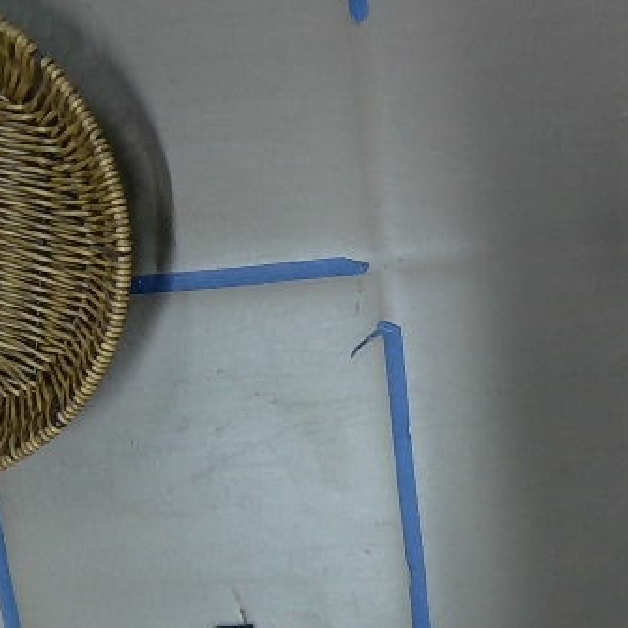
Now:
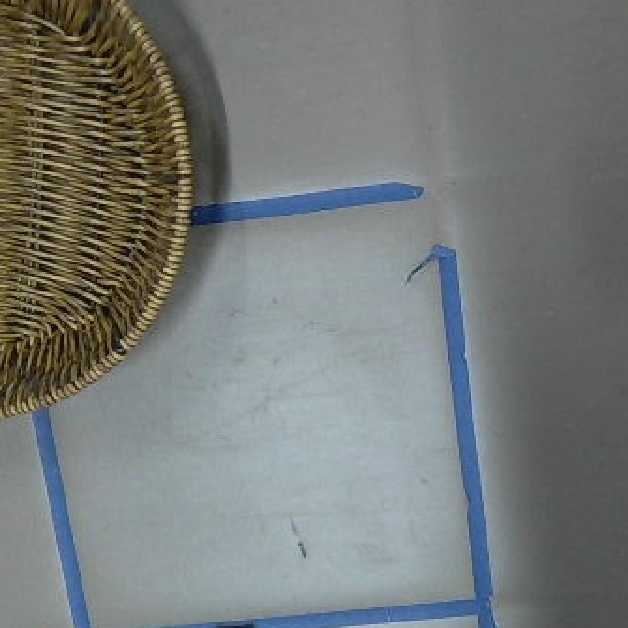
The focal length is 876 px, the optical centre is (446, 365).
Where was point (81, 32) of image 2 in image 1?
[25, 101]
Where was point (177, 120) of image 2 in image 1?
[116, 198]
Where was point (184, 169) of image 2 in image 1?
[123, 247]
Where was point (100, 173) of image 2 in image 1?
[43, 240]
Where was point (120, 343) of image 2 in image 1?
[58, 416]
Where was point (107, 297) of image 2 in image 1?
[49, 363]
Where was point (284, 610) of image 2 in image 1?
out of view
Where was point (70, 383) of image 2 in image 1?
[7, 454]
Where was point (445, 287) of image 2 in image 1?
[390, 362]
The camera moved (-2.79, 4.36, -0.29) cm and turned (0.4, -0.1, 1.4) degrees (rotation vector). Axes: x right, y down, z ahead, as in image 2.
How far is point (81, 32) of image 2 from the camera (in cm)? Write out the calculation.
Same point in image 1: (25, 101)
Lens distortion: small
Corrected for the turn = (25, 101) rotated by (-0.4, 0.1, -1.4) degrees = (22, 118)
Parallax in y = 118 - 32 = 86 px
Pixels from centre = 118 - 365 = -247 px
Depth = (focal length * move down - pixels from centre * move ahead) / parallax = (876 * 4.36 - (-247) * (-0.29)) / 86 = (3819.36 - 71.63) / 86 = 3747.73 / 86 = 43.6 cm
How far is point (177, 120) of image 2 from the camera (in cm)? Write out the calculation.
Same point in image 1: (116, 198)
Lens distortion: small
Corrected for the turn = (116, 198) rotated by (-0.4, 0.1, -1.4) degrees = (114, 213)
Parallax in y = 213 - 120 = 93 px
Pixels from centre = 213 - 365 = -152 px
Depth = (focal length * move down - pixels from centre * move ahead) / parallax = (876 * 4.36 - (-152) * (-0.29)) / 93 = (3819.36 - 44.08) / 93 = 3775.28 / 93 = 40.6 cm
